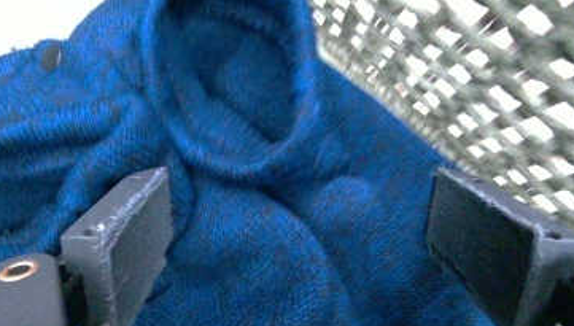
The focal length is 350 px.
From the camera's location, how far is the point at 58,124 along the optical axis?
9.4 cm

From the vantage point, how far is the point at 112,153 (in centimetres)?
9.5

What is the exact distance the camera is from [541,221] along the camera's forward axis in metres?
0.070

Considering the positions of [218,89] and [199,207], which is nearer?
[199,207]

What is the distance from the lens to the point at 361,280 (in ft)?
0.357

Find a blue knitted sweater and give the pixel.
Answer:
(250, 134)

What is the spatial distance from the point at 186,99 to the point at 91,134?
34 millimetres

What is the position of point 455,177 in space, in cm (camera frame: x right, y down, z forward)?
(4.3, 0.4, 9.0)

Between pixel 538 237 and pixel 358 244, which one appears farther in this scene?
pixel 358 244

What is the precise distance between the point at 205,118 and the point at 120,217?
0.189 feet

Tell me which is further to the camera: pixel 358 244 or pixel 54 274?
pixel 358 244

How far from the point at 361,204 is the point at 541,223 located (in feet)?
0.172

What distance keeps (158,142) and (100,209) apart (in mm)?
36

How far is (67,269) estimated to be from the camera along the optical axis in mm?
63

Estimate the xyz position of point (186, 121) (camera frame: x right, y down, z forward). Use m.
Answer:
(-0.034, -0.014, 0.114)

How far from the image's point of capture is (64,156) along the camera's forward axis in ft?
0.319

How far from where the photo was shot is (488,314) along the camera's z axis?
7.8 cm

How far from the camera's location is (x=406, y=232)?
0.359 ft
